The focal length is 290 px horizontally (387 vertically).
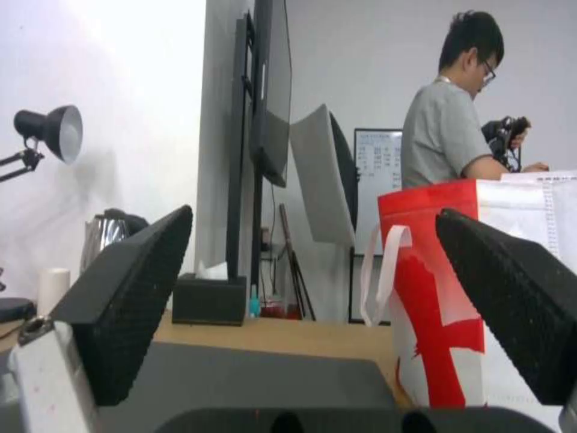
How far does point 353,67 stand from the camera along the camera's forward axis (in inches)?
123.91

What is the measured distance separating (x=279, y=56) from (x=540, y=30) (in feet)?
10.38

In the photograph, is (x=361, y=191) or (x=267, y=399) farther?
(x=361, y=191)

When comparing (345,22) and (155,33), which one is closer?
(155,33)

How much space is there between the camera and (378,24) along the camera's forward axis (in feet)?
10.12

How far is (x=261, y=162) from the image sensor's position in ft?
3.25

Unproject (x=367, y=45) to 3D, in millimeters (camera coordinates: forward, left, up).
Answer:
(3110, -812, 1398)

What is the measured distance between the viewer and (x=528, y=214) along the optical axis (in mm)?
358

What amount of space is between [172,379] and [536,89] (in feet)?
12.11

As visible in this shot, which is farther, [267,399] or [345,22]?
[345,22]

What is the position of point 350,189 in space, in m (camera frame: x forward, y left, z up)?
(1.888, -0.381, 0.141)

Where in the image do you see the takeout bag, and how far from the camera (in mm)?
(439, 325), 373 mm

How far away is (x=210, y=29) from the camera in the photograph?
98.1 cm

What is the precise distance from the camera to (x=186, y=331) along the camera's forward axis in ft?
2.53

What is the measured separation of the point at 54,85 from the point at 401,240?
3.757 feet

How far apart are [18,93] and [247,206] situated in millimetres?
921

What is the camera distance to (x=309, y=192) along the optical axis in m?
2.07

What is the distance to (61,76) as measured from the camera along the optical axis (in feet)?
3.12
